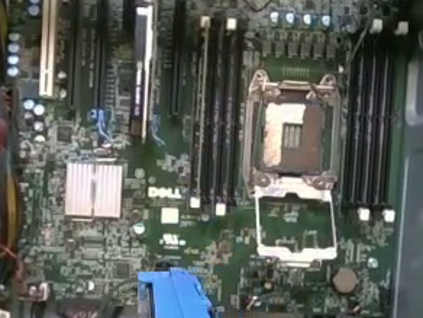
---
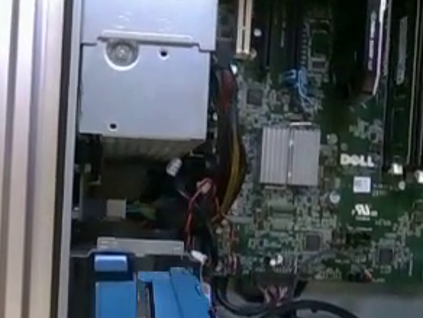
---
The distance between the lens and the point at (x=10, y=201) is 42 centimeters.
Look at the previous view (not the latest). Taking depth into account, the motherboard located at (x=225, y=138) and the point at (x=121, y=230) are 11 centimeters apart.
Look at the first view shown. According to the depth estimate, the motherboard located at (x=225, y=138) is 46 centimeters from the camera.
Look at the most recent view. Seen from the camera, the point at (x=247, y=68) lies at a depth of 44 centimeters.
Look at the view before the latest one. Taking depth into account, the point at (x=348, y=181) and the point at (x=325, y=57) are 10 centimeters apart.
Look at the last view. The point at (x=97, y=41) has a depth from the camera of 28 centimeters.
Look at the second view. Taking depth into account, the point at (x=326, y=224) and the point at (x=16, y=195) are 24 centimeters apart.
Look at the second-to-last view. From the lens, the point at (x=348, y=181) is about 48 centimeters away.
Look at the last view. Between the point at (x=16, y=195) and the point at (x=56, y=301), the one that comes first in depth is the point at (x=56, y=301).
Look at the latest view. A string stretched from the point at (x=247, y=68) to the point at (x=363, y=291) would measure 19 centimeters.
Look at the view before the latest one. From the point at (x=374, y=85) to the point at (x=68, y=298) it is 30 centimeters.
